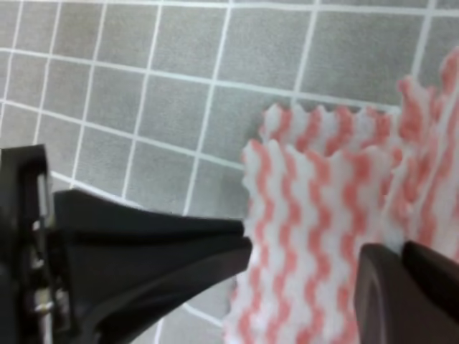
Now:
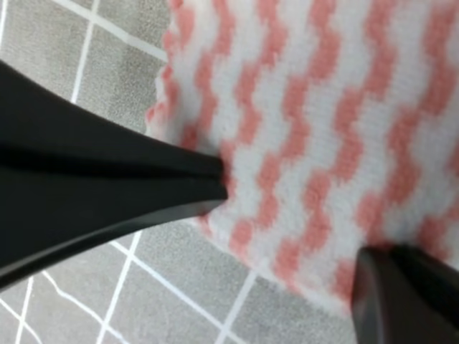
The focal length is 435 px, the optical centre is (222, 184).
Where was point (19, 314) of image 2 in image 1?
out of view
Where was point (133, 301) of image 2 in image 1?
out of view
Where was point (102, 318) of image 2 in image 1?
out of view
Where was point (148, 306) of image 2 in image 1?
out of view
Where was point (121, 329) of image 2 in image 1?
out of view
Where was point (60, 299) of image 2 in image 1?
out of view
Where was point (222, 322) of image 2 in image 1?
out of view
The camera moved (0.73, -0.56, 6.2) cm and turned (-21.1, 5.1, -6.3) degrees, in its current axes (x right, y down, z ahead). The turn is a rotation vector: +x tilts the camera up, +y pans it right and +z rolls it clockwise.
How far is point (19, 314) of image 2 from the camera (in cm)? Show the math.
Match in image 1: out of view, so can't triangulate
Estimated depth ≈ 22.6 cm
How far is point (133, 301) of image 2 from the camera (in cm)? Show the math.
Match in image 1: out of view, so can't triangulate
Estimated depth ≈ 18.2 cm
